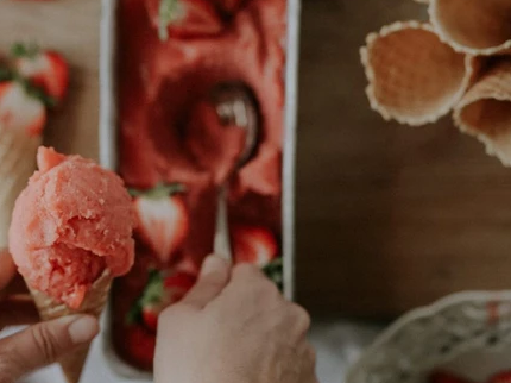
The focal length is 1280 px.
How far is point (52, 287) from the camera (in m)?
0.641
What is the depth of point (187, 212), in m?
0.745
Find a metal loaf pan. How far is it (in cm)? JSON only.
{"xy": [109, 38], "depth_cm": 73.4}
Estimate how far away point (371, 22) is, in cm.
76.2
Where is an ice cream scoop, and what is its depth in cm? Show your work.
Position in the image: (247, 120)
Edges: (222, 256), (240, 82)
Apparent size = √((240 − 222)² + (256 − 82)²) = 175 px
Real size ≈ 10.1 cm
Distance from the camera = focal length × real size / apparent size = 1280 × 10.1 / 175 = 73.9 cm
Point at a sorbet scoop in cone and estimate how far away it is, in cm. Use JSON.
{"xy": [71, 240], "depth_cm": 61.9}
